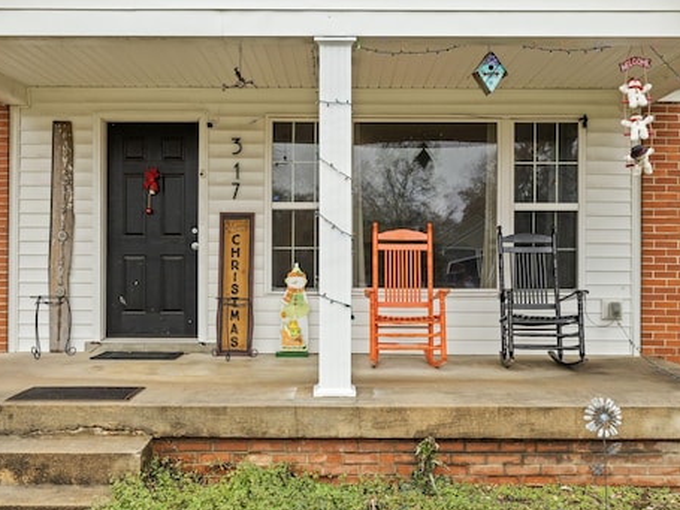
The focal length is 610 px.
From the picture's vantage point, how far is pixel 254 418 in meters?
3.31

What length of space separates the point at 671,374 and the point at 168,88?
14.9 ft

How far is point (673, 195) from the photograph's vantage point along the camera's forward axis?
5228mm

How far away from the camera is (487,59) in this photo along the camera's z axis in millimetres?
3886

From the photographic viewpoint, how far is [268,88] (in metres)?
5.29

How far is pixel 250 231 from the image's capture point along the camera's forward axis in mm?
5246

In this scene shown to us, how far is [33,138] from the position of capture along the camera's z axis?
17.2 ft

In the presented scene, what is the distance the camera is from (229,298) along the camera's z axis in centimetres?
518

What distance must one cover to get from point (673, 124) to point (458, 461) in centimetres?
359

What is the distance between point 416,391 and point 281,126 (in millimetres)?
2718

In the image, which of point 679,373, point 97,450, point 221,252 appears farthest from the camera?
point 221,252

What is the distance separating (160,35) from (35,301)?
2.76m

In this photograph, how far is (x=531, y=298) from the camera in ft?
16.9

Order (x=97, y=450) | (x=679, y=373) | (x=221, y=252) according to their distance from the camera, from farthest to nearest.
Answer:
(x=221, y=252) → (x=679, y=373) → (x=97, y=450)

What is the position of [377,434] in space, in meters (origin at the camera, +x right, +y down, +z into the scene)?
(0.20, 0.97, 3.33)

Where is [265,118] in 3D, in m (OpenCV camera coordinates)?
(-0.65, -1.17, 5.30)

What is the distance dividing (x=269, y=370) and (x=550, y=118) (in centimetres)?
319

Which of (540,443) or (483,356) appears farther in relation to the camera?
(483,356)

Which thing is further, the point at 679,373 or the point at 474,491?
the point at 679,373

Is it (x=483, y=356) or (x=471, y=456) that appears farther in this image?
(x=483, y=356)

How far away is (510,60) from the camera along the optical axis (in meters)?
4.58

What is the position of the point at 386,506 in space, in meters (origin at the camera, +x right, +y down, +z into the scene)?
(0.23, 1.25, 3.04)

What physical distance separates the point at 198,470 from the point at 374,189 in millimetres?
2893
